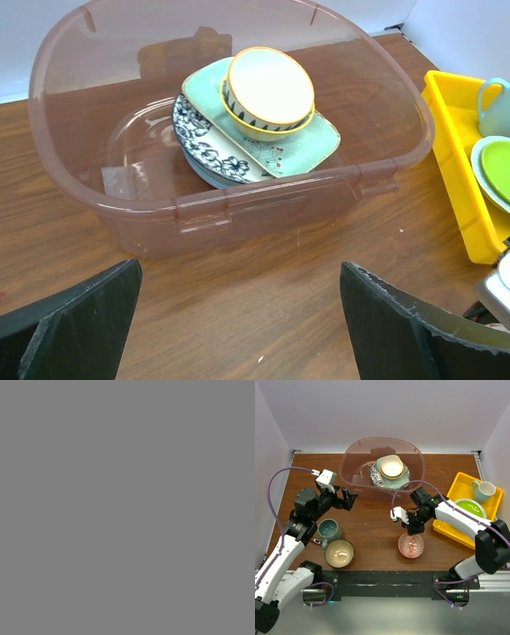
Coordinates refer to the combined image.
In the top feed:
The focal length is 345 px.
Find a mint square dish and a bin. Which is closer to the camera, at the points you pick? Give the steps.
Mint square dish: pixel (314, 145), depth ≈ 46.8 cm
Bin: pixel (261, 206), depth ≈ 32.4 cm
Compare the depths: 32.4 < 46.8
Closer: bin
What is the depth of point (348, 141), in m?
0.562
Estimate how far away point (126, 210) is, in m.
0.263
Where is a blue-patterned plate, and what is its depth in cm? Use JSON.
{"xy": [201, 145], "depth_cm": 45.2}
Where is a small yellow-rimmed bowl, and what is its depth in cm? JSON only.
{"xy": [270, 87], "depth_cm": 41.2}
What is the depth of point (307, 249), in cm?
45.6
